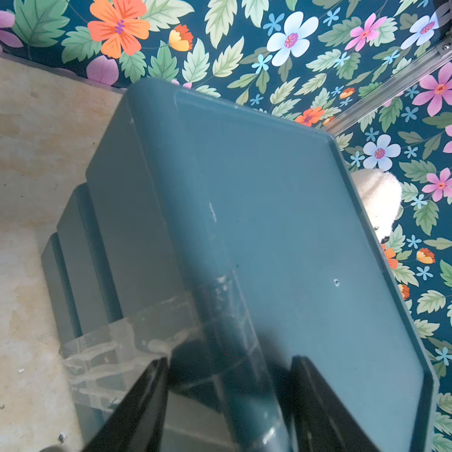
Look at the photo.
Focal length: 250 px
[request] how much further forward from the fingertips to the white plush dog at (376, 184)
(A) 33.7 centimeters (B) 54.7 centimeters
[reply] A
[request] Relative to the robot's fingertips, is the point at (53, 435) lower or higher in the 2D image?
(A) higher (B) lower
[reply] B
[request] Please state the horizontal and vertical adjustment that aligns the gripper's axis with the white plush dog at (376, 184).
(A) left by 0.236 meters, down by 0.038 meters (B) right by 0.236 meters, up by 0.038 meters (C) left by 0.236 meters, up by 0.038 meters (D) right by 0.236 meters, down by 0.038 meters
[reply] D
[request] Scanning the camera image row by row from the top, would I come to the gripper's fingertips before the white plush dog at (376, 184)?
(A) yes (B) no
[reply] B
